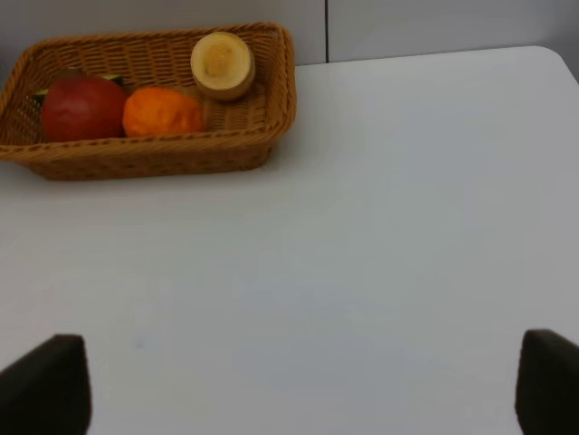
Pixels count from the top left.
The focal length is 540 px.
**Taking 100 cm as the threshold, is pixel x=562, y=64 beyond it from the camera?
A) No
B) Yes**
A)

**Let me check the distance from pixel x=90, y=218 to pixel x=562, y=64.
A) 26 cm
B) 53 cm
C) 6 cm
D) 13 cm**
B)

**Is the camera more than 17 cm away from pixel x=400, y=405?
A) Yes
B) No**
A)

**what depth is pixel x=181, y=166 at
A) 51 cm
B) 31 cm**
A)

